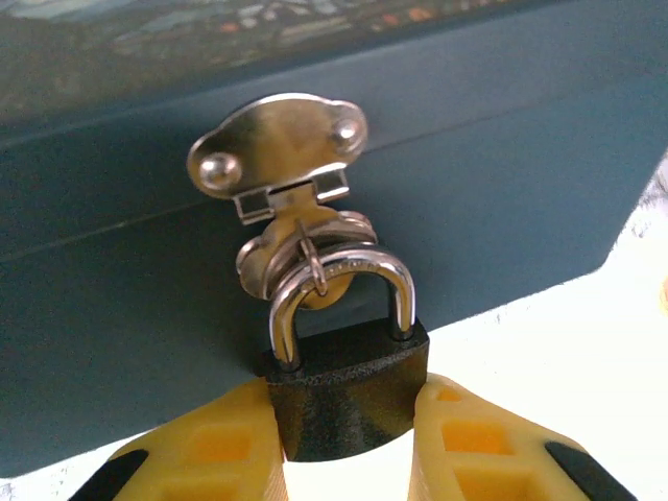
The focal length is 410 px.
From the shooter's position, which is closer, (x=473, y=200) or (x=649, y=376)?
(x=473, y=200)

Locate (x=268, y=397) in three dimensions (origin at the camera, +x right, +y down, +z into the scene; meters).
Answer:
(-0.014, 0.029, 0.081)

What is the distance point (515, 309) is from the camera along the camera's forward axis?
9.13 inches

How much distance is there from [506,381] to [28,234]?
0.798 feet

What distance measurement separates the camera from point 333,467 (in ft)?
0.71

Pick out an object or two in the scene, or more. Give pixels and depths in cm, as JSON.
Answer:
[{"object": "dark blue box", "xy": [501, 157], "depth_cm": 6.8}, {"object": "padlock", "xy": [347, 367], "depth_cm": 7.1}, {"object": "hasp", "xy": [277, 140], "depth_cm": 5.0}]

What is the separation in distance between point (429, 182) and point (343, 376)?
3.6 centimetres

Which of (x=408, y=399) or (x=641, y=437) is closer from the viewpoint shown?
(x=408, y=399)

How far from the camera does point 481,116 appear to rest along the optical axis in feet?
0.20

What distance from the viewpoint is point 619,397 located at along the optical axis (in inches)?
10.12

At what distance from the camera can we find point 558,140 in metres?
0.07

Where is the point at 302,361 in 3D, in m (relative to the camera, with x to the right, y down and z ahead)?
(-0.006, 0.020, 0.072)

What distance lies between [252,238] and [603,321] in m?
0.26

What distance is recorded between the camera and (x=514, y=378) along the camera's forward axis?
0.24 meters

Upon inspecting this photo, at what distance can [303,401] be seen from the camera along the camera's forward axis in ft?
0.23

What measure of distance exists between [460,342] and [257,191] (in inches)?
7.78

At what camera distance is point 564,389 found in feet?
0.81

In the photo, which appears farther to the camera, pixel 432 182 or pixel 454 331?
pixel 454 331
